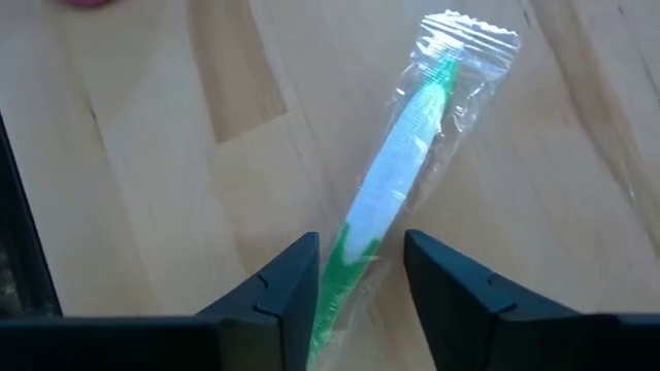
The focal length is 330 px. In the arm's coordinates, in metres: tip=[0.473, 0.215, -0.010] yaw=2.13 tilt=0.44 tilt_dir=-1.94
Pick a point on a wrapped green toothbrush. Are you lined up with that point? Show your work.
Wrapped green toothbrush: pixel (387, 210)
Where the gripper would land: (369, 241)
Offset right in the image ≈ 0.009 m
Offset up in the image ≈ 0.012 m
Image right, in the arm's axes = (cos(yaw), sin(yaw)) = (cos(2.13), sin(2.13)) = (-0.531, 0.848)
Image up, in the arm's axes = (-sin(yaw), cos(yaw)) = (-0.848, -0.531)
Move = offset right · image right + offset up · image up = 0.009 · (-0.531, 0.848) + 0.012 · (-0.848, -0.531) = (-0.015, 0.001) m
Target = tip + move = (0.473, 0.215) + (-0.015, 0.001) = (0.458, 0.216) m
Length of the move = √((-0.015)² + 0.001²) = 0.015 m
Lined up (within 0.02 m)? 0.015 < 0.02, so yes
